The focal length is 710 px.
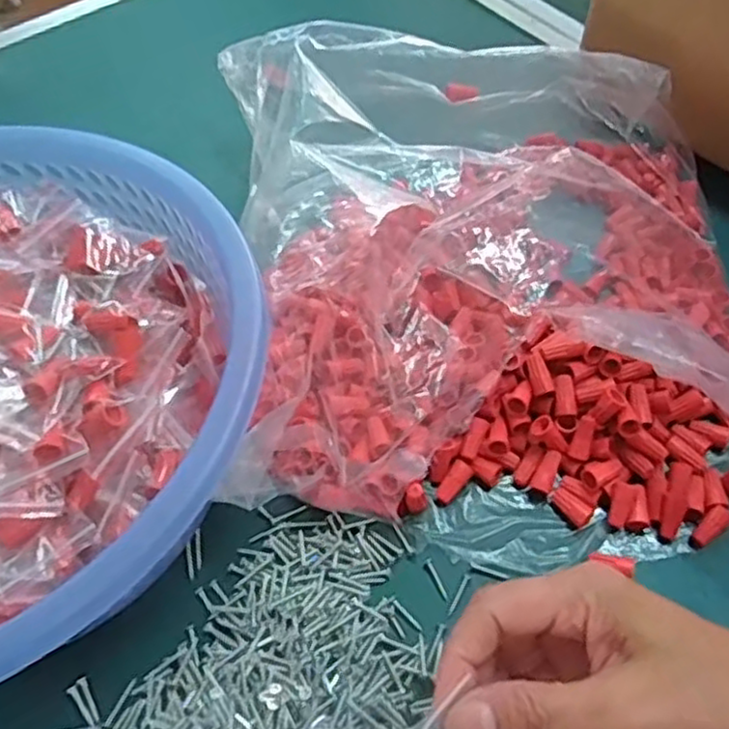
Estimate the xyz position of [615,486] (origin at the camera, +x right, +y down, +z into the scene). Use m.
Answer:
(0.130, 0.062, 0.351)

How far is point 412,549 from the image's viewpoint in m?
0.357

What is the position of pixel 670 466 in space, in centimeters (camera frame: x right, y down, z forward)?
(16.3, 5.4, 35.9)

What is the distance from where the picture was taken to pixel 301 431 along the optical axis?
1.175 feet

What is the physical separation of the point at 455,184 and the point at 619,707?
29.4cm

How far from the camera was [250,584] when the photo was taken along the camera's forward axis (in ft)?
1.160

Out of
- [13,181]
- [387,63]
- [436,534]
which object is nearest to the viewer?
[436,534]

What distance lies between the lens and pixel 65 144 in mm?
384

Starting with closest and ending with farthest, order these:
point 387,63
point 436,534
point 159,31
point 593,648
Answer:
point 593,648, point 436,534, point 387,63, point 159,31

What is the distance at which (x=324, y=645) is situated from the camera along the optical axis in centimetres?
33.0

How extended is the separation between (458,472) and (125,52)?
0.487 m

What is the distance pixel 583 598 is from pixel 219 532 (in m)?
0.195

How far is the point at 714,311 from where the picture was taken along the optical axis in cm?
38.6

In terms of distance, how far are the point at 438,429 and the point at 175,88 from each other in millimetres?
441

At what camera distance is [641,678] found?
226 millimetres

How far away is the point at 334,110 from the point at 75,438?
24.1 cm

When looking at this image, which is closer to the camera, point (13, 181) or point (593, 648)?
point (593, 648)

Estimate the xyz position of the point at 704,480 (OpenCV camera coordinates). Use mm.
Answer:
(179, 61, 352)

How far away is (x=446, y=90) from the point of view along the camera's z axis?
47.5 centimetres

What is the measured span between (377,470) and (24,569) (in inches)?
6.09

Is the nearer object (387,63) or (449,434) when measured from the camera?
(449,434)

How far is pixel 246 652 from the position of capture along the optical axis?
33.1 centimetres

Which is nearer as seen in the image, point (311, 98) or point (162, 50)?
point (311, 98)
